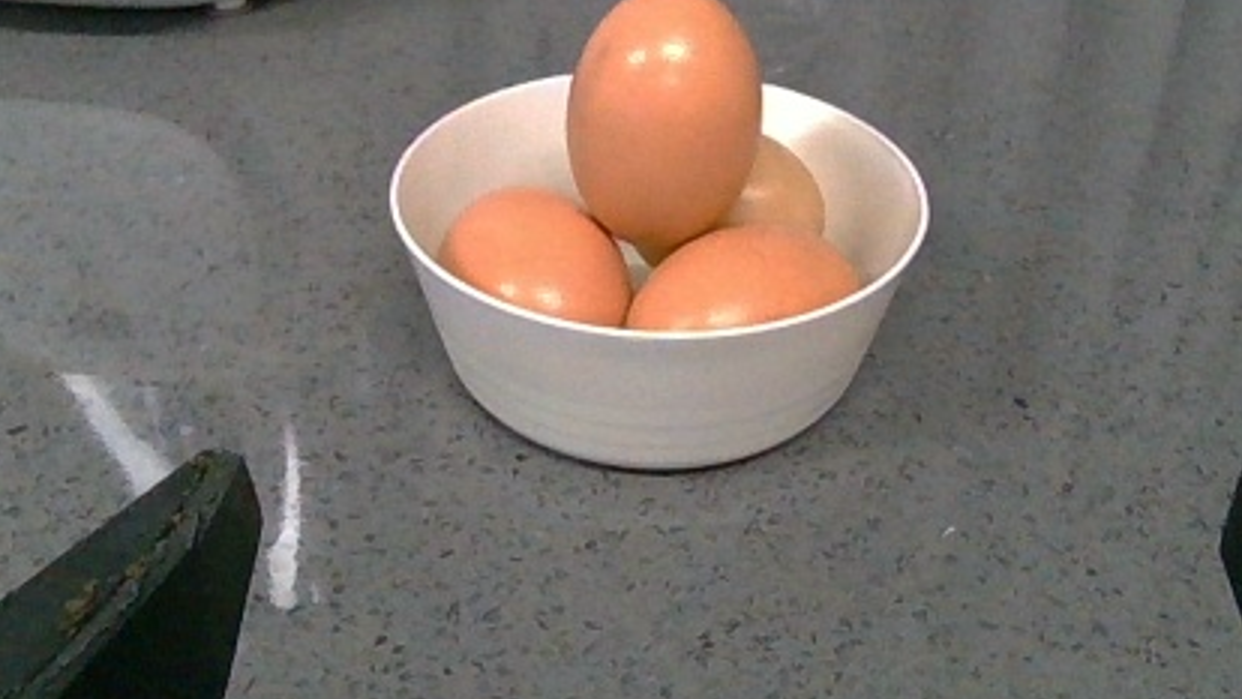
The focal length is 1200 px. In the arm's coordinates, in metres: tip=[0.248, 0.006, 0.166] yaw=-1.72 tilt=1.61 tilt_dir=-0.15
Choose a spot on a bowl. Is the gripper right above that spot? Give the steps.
Bowl: at (604, 394)
Where the gripper would land: below the picture
Error right in the picture ≈ -0.013 m
Error up in the picture ≈ 0.115 m
Picture right, in the arm's axes = (cos(yaw), sin(yaw)) = (cos(-1.72), sin(-1.72)) = (-0.149, -0.989)
Picture up, in the arm's axes = (-sin(yaw), cos(yaw)) = (0.989, -0.149)
Move = error right × picture right + error up × picture up = -0.013 × (-0.149, -0.989) + 0.115 × (0.989, -0.149) = (0.116, -0.004) m
Target = tip + move = (0.248, 0.006) + (0.116, -0.004) = (0.364, 0.002) m
Length of the move = √(0.116² + (-0.004)²) = 0.116 m
Lined up (within 0.02 m)? 0.116 ≥ 0.02, so no
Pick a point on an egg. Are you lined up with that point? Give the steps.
Egg: at (517, 244)
Where the gripper would land: below the picture
Error right in the picture ≈ -0.032 m
Error up in the picture ≈ 0.149 m
Picture right, in the arm's axes = (cos(yaw), sin(yaw)) = (cos(-1.72), sin(-1.72)) = (-0.149, -0.989)
Picture up, in the arm's axes = (-sin(yaw), cos(yaw)) = (0.989, -0.149)
Move = error right × picture right + error up × picture up = -0.032 × (-0.149, -0.989) + 0.149 × (0.989, -0.149) = (0.152, 0.009) m
Target = tip + move = (0.248, 0.006) + (0.152, 0.009) = (0.400, 0.015) m
Length of the move = √(0.152² + 0.009²) = 0.152 m
Lined up (within 0.02 m)? 0.152 ≥ 0.02, so no
